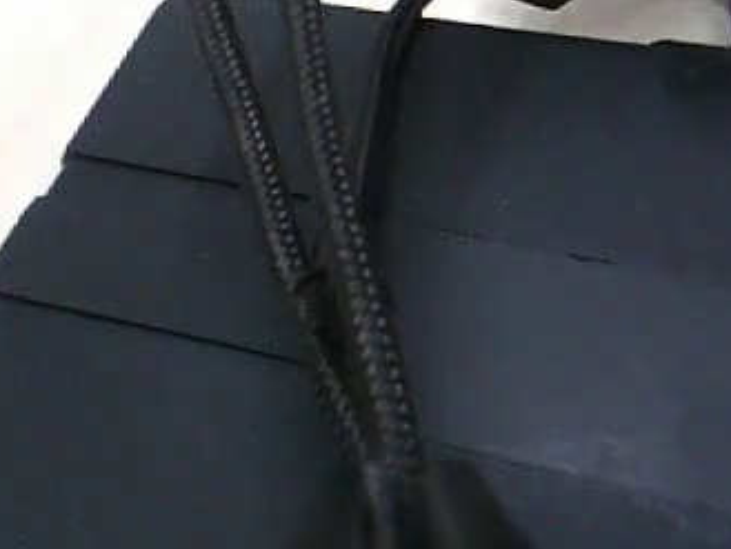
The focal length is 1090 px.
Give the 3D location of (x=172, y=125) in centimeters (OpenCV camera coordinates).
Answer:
(-4.2, -3.3, 24.3)

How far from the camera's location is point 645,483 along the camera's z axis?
0.570ft

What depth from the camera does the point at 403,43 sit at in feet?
0.809

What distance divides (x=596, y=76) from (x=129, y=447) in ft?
0.400

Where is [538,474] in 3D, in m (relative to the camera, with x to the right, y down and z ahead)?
(0.028, 0.033, 0.178)

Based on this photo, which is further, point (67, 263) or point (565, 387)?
point (67, 263)

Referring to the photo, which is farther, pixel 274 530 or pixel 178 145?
pixel 178 145

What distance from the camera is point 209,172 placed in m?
0.233

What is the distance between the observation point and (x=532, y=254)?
20.6 cm

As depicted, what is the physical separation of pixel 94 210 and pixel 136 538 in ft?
0.255

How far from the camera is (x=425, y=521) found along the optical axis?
98 millimetres

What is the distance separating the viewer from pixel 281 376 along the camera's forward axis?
0.198 metres

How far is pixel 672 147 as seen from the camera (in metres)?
0.216

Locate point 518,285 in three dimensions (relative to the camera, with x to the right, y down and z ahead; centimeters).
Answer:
(2.8, 0.2, 20.2)

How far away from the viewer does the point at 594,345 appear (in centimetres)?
19.1

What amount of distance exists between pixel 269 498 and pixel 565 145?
9.3 centimetres

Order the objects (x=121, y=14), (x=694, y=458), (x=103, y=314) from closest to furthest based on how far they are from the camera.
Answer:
1. (x=694, y=458)
2. (x=103, y=314)
3. (x=121, y=14)

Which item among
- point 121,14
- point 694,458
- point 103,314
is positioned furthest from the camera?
point 121,14

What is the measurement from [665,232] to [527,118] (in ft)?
0.134

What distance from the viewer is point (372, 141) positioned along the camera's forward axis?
0.751 feet

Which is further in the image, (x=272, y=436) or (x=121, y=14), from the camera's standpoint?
(x=121, y=14)

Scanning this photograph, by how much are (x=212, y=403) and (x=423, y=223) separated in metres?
0.054

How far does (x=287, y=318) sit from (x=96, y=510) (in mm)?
48
